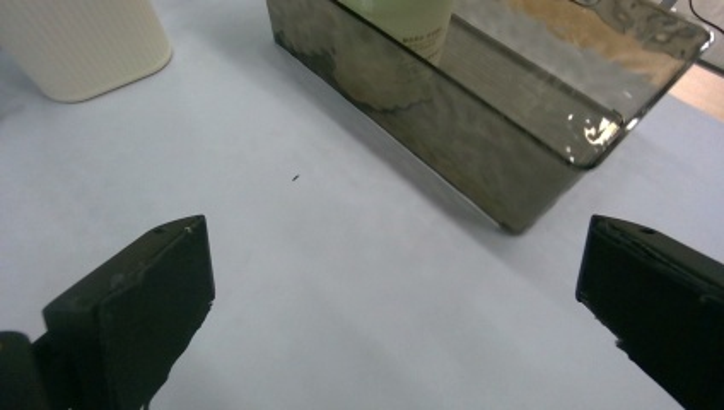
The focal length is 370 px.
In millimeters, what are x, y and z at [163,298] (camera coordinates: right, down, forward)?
(-36, 17, 67)

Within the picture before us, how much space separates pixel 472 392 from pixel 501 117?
0.140m

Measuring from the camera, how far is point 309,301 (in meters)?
0.210

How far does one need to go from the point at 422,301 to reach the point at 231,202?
0.135 meters

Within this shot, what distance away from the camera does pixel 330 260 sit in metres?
0.222

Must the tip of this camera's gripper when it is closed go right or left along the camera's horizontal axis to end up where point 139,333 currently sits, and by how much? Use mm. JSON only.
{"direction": "left", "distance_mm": 46}

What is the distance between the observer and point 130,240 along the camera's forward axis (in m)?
0.226

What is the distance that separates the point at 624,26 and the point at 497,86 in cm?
8.8

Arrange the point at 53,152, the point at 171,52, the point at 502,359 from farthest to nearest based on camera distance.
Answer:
1. the point at 171,52
2. the point at 53,152
3. the point at 502,359

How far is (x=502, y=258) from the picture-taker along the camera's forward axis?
22.6 cm

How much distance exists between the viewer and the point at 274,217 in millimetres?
235

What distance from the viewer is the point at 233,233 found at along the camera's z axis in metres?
0.229

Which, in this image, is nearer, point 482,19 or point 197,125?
point 197,125

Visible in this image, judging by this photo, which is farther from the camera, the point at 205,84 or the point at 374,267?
the point at 205,84

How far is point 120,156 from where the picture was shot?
0.256 m

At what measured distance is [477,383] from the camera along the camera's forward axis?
19.2 centimetres

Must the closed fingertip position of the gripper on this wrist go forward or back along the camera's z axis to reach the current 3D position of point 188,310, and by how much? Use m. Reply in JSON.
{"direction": "back", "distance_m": 0.037}

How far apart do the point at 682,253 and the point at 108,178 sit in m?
0.292

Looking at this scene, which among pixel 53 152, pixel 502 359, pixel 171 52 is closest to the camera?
pixel 502 359

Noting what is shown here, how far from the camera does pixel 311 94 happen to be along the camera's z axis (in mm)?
289

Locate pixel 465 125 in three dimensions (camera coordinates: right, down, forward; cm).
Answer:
(5.7, -4.3, 20.3)

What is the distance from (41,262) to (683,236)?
0.397 m

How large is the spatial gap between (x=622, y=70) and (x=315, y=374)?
11.48 inches

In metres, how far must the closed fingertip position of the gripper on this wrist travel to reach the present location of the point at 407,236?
0.122

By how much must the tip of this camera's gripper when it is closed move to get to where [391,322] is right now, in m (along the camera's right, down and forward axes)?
(0.008, 0.059, 0.094)

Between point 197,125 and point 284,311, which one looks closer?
point 284,311

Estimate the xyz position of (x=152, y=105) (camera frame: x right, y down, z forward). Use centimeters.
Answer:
(-15.8, -7.6, 28.0)
